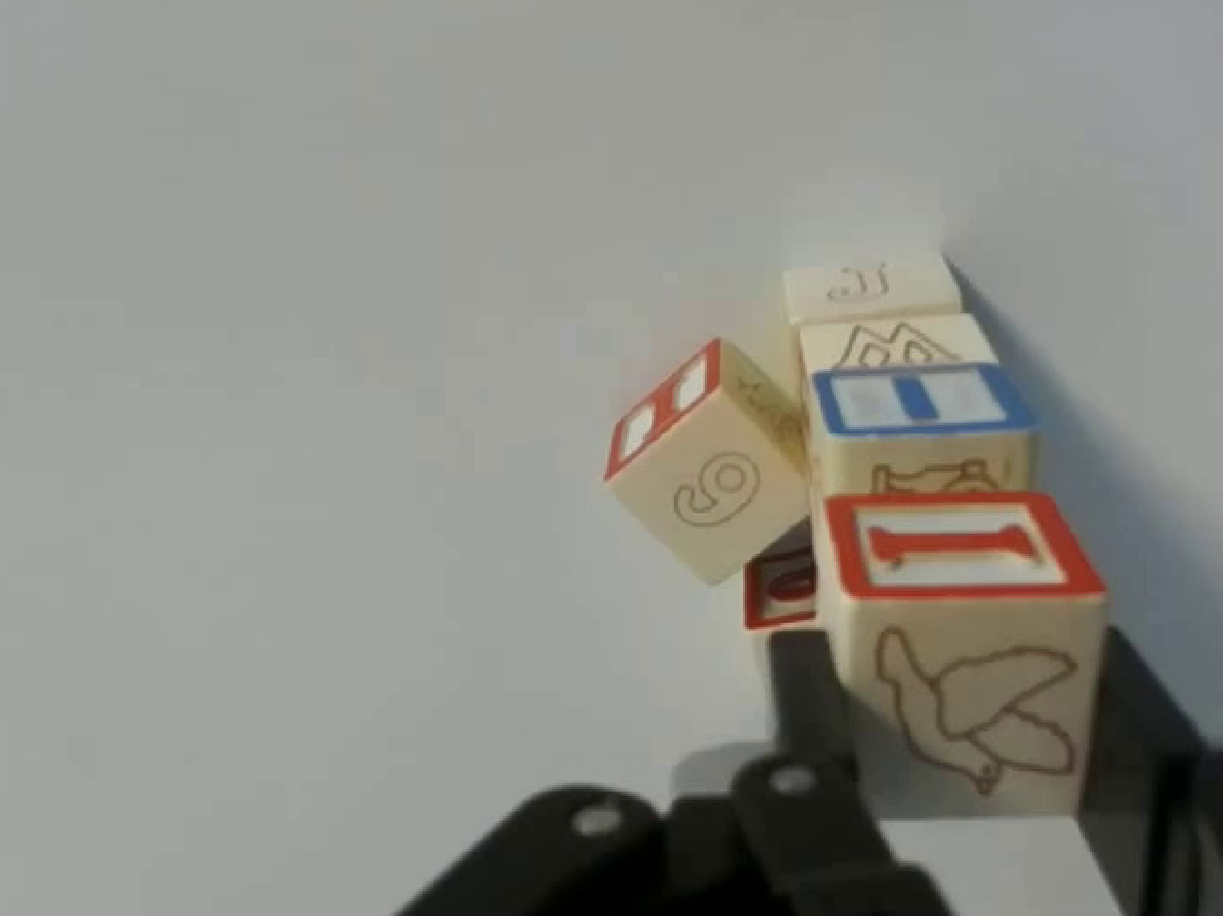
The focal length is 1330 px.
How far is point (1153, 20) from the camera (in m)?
0.23
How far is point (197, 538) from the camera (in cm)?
28.3
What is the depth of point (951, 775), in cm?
15.8
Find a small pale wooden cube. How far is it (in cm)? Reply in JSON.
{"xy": [973, 666], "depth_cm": 15.4}
